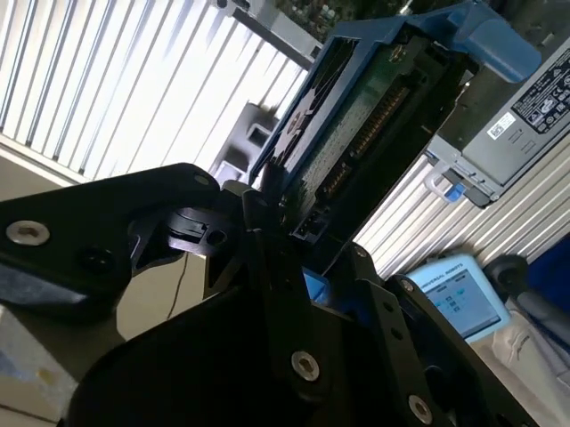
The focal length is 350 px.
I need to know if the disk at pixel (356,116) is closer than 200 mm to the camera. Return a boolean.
True
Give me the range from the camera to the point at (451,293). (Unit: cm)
Depth: 62.0 cm.
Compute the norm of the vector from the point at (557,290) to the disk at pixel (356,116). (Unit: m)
Around 0.932 m, point to point.
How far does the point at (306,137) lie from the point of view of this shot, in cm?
Somewhere near 15.3 cm.
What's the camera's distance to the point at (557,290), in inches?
Roughly 31.4 in.
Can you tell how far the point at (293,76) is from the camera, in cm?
Roughly 47.5 cm.
